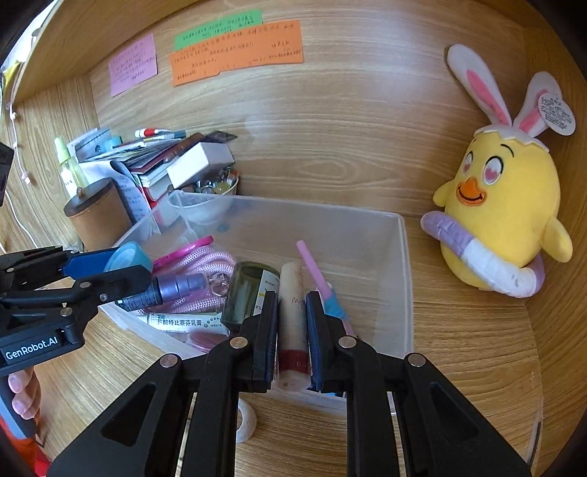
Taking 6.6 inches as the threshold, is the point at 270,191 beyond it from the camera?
Yes.
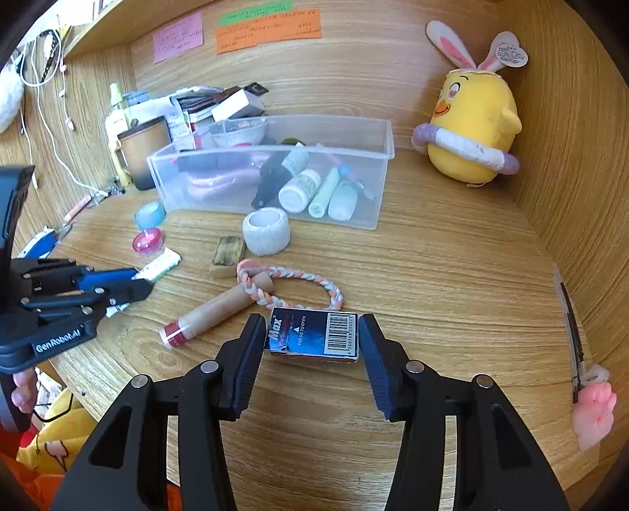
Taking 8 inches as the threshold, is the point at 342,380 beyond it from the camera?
No.
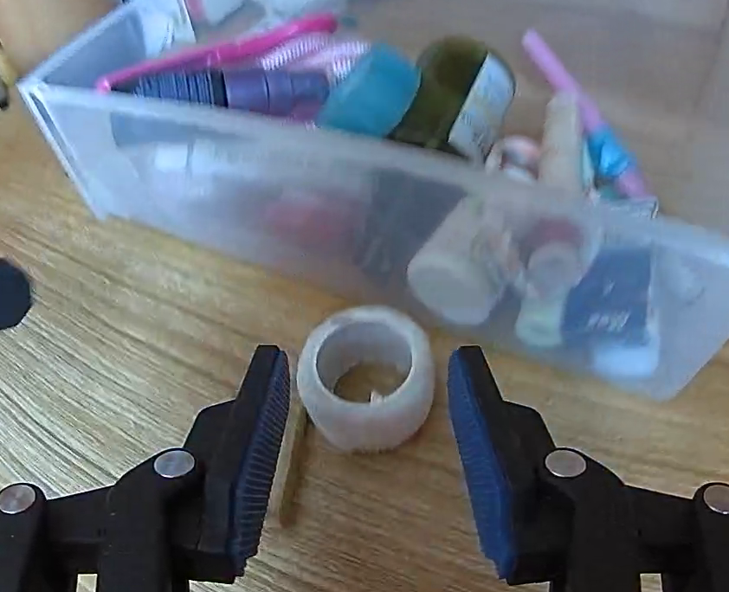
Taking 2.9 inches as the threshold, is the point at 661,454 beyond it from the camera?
Yes.
